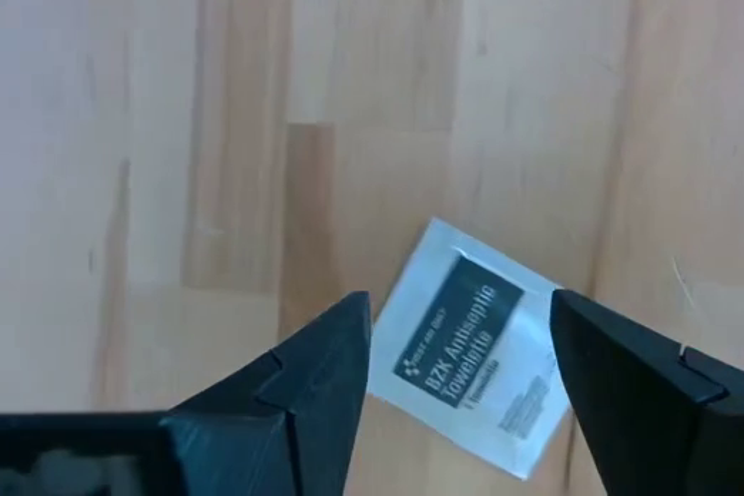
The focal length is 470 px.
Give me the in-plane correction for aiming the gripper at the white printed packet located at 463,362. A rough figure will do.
left 0 cm, down 2 cm
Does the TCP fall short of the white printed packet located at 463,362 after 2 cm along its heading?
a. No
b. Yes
a
